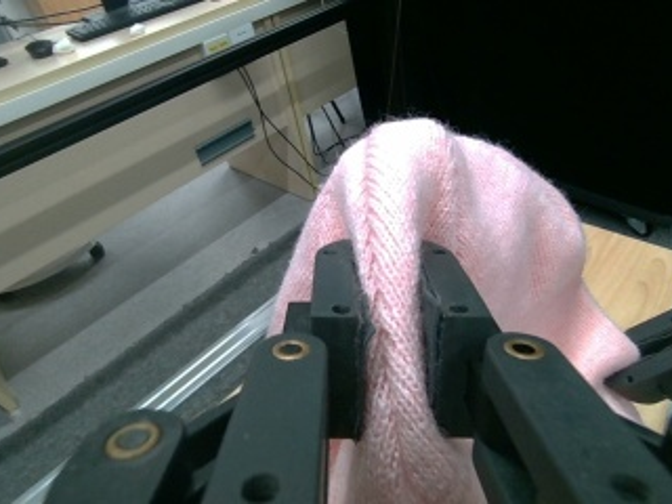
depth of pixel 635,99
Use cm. Around 107.5 centimetres.
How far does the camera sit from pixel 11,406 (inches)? Around 47.2 inches.
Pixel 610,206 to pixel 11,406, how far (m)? Around 1.731 metres.
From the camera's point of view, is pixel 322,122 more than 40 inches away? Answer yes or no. Yes.
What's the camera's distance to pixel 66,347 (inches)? Around 53.8 inches.
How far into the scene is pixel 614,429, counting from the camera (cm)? Around 5.4 centimetres.
